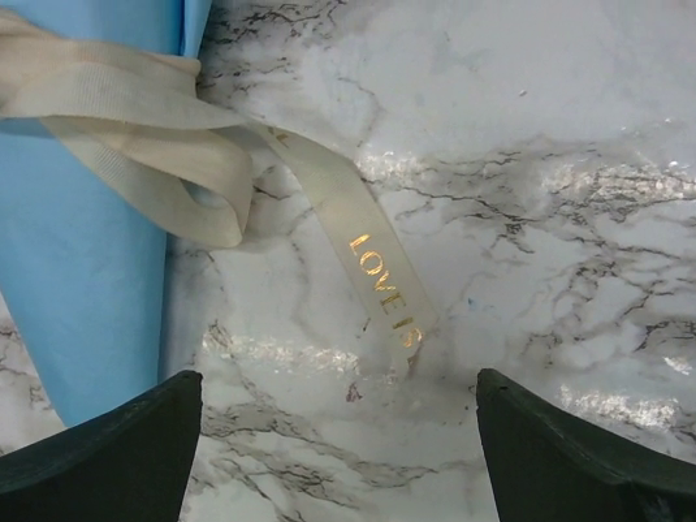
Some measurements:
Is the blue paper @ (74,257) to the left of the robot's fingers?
Yes

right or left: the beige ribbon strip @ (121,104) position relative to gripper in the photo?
left

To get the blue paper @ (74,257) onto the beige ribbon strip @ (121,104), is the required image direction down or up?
up

